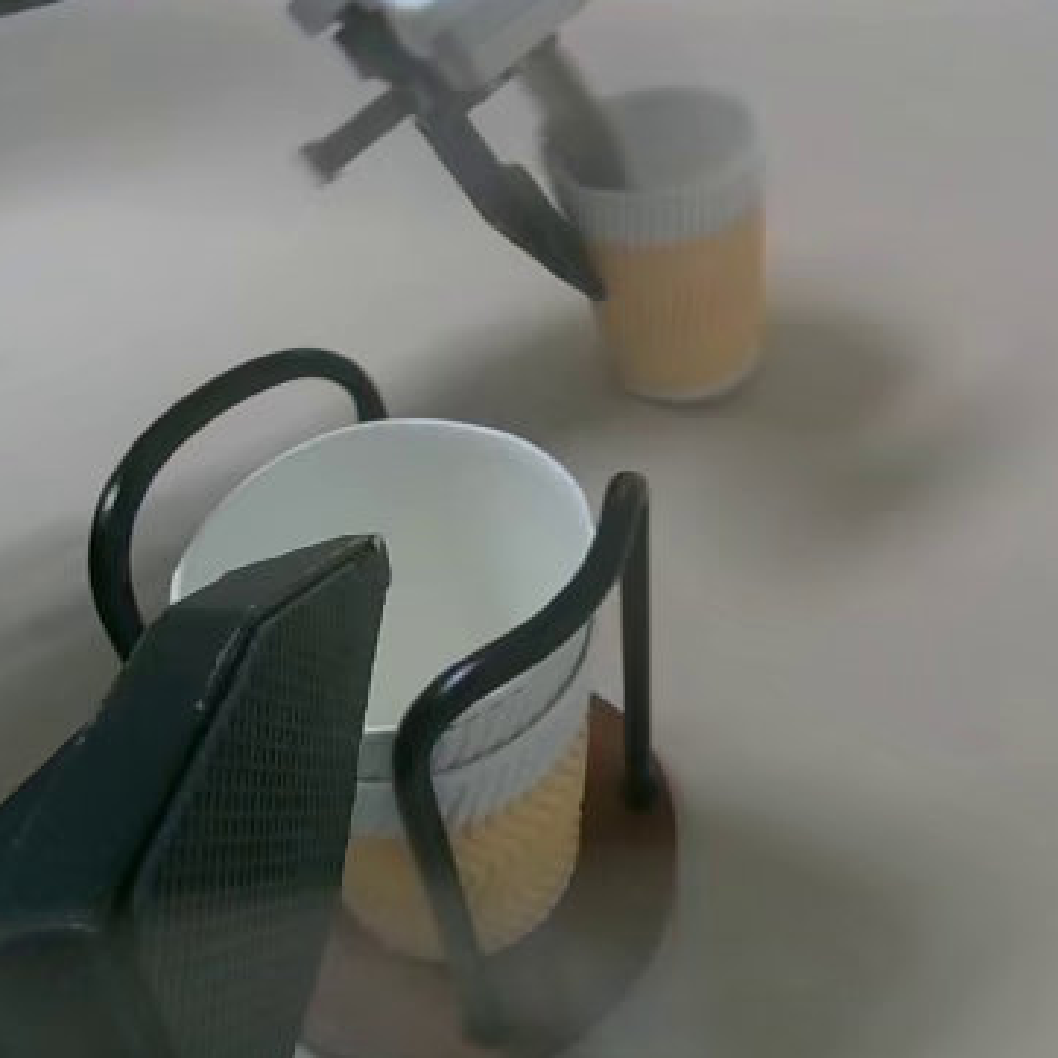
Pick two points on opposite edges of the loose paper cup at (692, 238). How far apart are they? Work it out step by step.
Real size ≈ 5.5 cm
Edges: (596, 265), (765, 219)
Size in pixels = √((765 − 596)² + (265 − 219)²) = 175 px
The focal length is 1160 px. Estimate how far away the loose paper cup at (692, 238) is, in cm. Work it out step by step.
Depth = focal length × real size / size in pixels = 1160 × 5.5 / 175 = 36.5 cm
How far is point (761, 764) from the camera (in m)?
0.303
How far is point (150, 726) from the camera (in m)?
0.066
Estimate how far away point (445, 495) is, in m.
0.224
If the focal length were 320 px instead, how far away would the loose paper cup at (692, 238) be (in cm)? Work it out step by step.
Depth = focal length × real size / size in pixels = 320 × 5.5 / 175 = 10.1 cm
